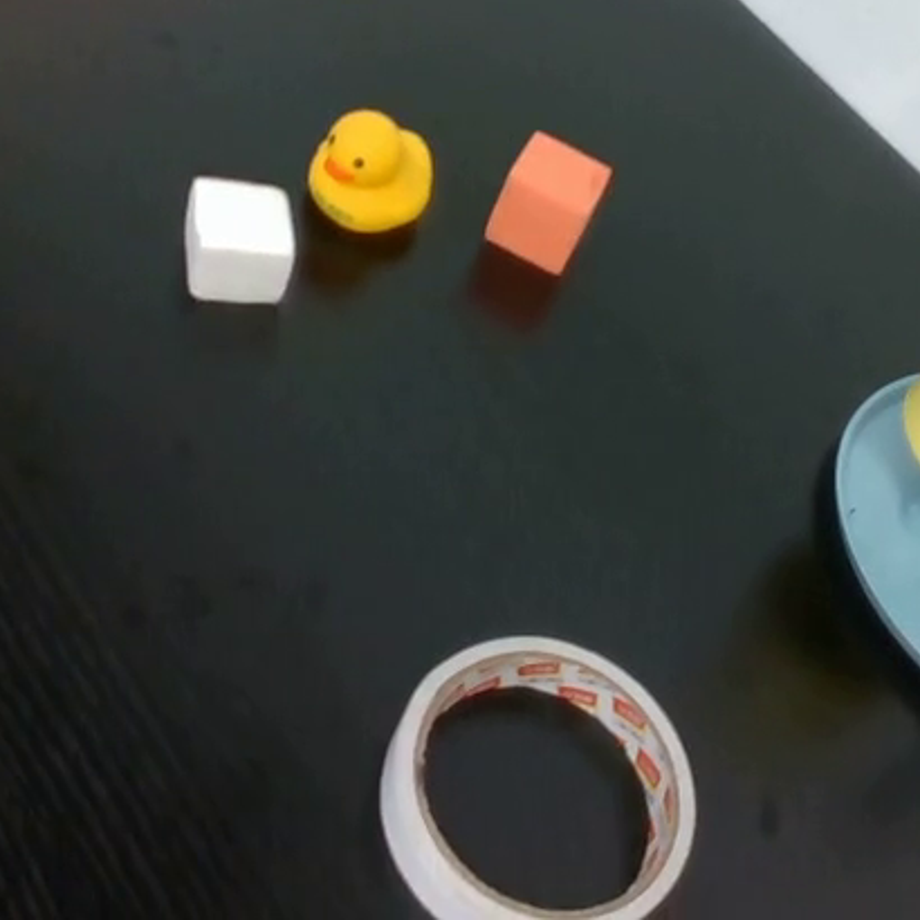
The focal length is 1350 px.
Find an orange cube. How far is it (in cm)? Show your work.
Location: (555, 185)
Edge pixels: (520, 256), (573, 149)
Size in pixels = sqrt((573 - 520)**2 + (256 - 149)**2) = 119 px
Actual size ~ 4.6 cm
Distance = focal length * actual size / size in pixels = 1350 * 4.6 / 119 = 52.2 cm
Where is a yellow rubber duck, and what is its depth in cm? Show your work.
Location: (371, 173)
Edge pixels: (320, 144), (423, 207)
Size in pixels = sqrt((423 - 320)**2 + (207 - 144)**2) = 121 px
Actual size ~ 4.4 cm
Distance = focal length * actual size / size in pixels = 1350 * 4.4 / 121 = 49.1 cm
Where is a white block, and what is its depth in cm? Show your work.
Location: (241, 252)
Edge pixels: (241, 182), (241, 301)
Size in pixels = 301 - 182 = 119 px
Actual size ~ 4.2 cm
Distance = focal length * actual size / size in pixels = 1350 * 4.2 / 119 = 47.6 cm
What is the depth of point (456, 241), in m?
0.523
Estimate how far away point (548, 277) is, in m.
0.528
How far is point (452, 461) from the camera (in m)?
0.455
